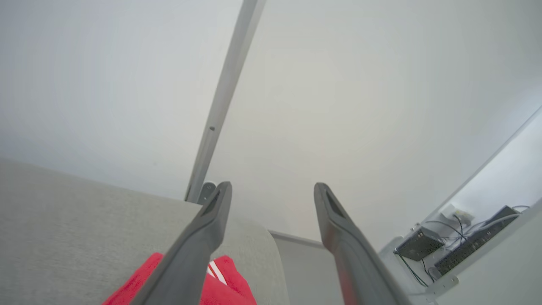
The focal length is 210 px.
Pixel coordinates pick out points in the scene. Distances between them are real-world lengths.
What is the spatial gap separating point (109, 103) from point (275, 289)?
0.55 metres

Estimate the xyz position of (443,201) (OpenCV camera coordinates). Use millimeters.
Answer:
(749, 214, 877)

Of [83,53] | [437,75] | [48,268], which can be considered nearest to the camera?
[48,268]

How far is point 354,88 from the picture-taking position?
0.58 metres

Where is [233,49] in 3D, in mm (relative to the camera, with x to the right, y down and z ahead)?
(-83, -231, 467)

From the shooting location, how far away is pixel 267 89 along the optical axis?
21.55 inches

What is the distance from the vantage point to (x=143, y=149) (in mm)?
561

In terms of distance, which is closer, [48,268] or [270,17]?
[48,268]

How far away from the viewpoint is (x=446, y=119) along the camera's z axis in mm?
681

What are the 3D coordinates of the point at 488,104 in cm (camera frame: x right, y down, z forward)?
(73.7, -16.0, 67.0)

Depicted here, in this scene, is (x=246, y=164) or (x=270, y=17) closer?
(x=270, y=17)

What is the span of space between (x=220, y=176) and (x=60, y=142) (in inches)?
16.88

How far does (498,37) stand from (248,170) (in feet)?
2.77

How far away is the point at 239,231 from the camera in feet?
1.50

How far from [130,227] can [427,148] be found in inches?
35.35

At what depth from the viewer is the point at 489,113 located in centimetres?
68.8

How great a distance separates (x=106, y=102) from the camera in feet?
1.60

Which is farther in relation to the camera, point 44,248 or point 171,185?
point 171,185

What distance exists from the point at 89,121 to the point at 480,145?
1.27m

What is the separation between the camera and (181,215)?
16.49 inches

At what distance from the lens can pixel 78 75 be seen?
1.473 ft

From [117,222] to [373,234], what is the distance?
3.172 ft

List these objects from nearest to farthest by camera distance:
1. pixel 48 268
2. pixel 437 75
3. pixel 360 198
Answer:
pixel 48 268 → pixel 437 75 → pixel 360 198
